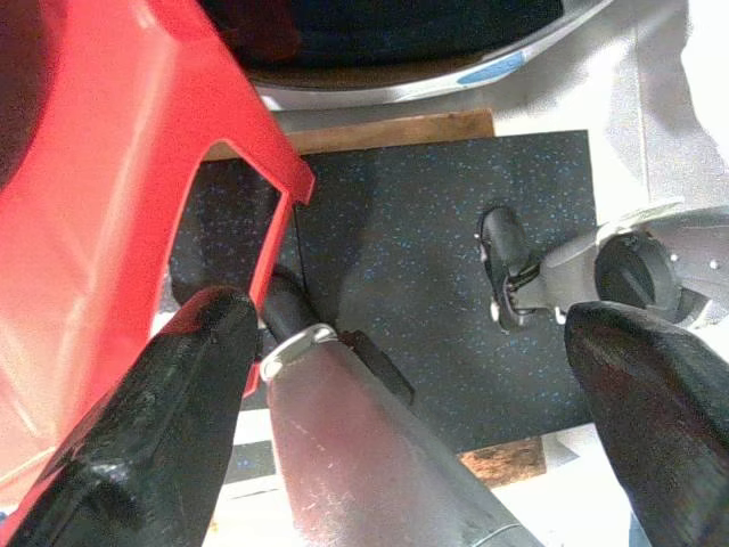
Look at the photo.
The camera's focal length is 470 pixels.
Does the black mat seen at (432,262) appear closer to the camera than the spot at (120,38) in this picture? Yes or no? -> no
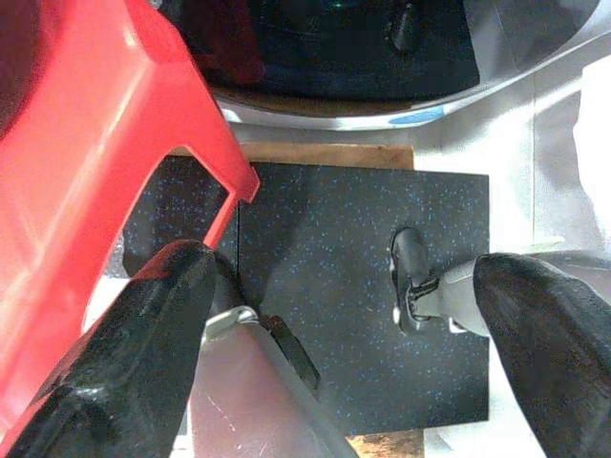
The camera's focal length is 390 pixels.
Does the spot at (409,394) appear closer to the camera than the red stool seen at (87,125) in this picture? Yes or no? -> no
